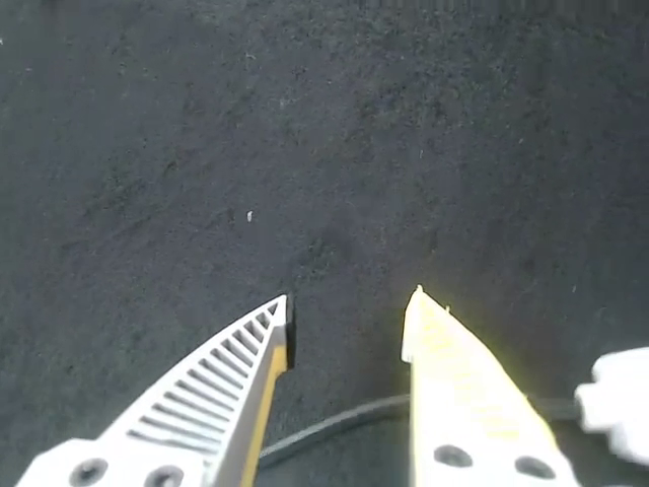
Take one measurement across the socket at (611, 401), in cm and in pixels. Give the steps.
Real size ≈ 2.8 cm
Endpoints: (611, 353), (611, 451)
Size in the image = 451 - 353 = 98 px
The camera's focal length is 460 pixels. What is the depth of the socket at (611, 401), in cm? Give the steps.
Distance = focal length · real size / size in the image = 460 · 2.8 / 98 = 13.1 cm
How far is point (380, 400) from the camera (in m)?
0.15
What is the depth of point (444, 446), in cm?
7.8
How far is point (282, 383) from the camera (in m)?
0.16
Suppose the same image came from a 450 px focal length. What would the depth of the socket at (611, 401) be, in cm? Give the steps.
Distance = focal length · real size / size in the image = 450 · 2.8 / 98 = 12.9 cm
